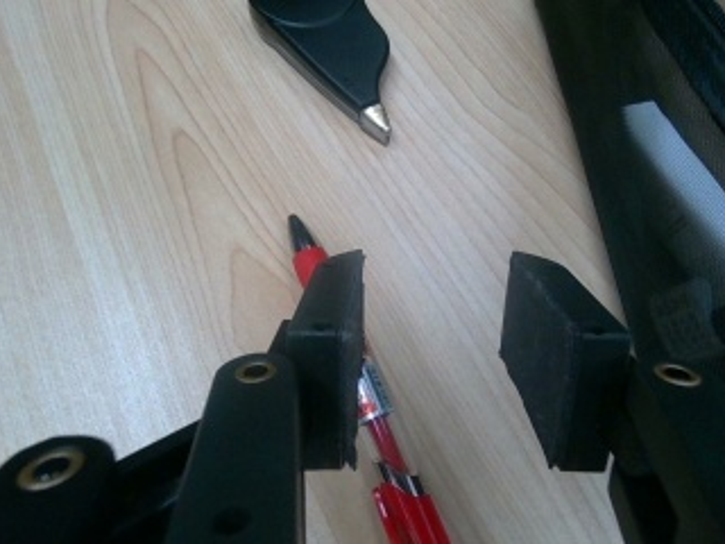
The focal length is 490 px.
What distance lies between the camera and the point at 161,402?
148 mm

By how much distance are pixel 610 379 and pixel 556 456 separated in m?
0.016

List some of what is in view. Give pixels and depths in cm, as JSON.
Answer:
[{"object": "red pen", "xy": [386, 440], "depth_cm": 14.0}]

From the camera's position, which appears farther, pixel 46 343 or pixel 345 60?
pixel 345 60

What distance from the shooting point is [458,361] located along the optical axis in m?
0.156

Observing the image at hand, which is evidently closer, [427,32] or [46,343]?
[46,343]

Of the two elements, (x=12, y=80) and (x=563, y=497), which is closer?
(x=563, y=497)

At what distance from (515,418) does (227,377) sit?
10.6cm

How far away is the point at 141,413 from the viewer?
0.147 metres

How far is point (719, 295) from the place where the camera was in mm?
116

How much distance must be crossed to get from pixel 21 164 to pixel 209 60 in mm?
82

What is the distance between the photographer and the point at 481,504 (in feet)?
0.452

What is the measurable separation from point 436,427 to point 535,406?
6.6 centimetres

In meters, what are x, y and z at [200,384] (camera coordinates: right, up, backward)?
(-0.049, -0.034, -0.151)

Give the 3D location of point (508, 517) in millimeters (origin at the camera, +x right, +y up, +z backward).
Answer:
(41, -69, -136)

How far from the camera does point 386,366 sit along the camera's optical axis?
0.155 metres

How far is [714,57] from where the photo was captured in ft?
0.356

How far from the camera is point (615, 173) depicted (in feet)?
0.566
